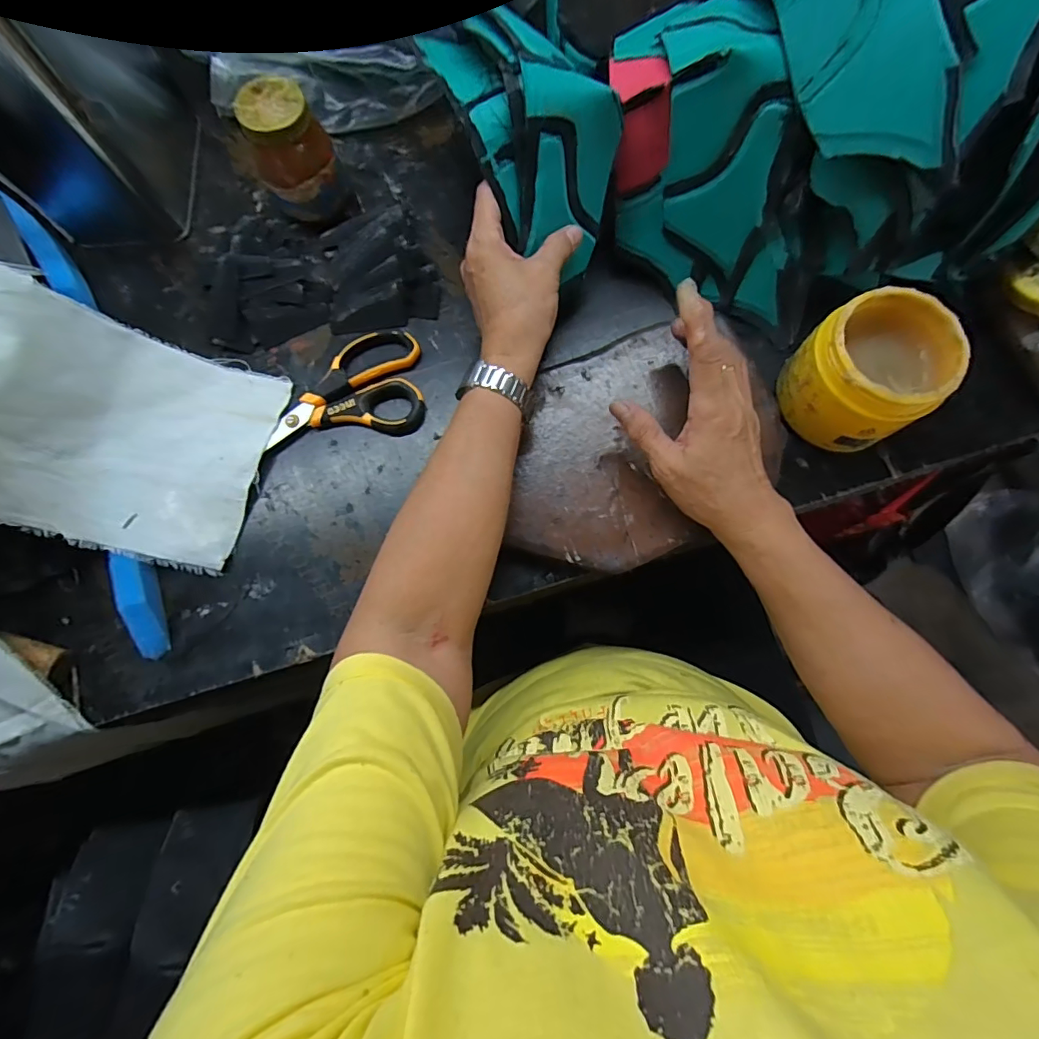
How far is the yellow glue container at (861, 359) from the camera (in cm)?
37.2
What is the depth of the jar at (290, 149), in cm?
41.8
